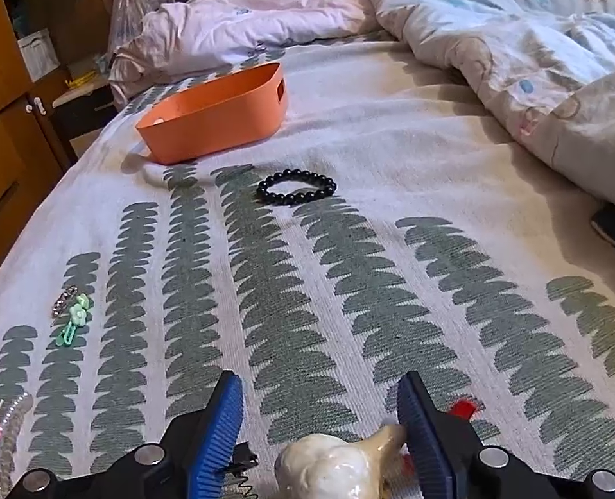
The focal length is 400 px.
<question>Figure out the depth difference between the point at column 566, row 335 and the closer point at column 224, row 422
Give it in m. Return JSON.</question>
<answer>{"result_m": 0.101}</answer>
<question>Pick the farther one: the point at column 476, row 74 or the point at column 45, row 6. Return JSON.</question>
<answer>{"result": "point at column 45, row 6"}</answer>
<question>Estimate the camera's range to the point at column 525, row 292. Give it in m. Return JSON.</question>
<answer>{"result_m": 0.224}</answer>
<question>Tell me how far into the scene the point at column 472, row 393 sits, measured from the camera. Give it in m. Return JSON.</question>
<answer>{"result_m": 0.183}</answer>
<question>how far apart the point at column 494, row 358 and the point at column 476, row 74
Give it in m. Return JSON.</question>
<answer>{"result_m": 0.385}</answer>
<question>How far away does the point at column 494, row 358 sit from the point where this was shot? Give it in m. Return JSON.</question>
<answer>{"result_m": 0.194}</answer>
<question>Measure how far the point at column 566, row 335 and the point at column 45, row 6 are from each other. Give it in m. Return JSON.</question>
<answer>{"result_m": 2.154}</answer>
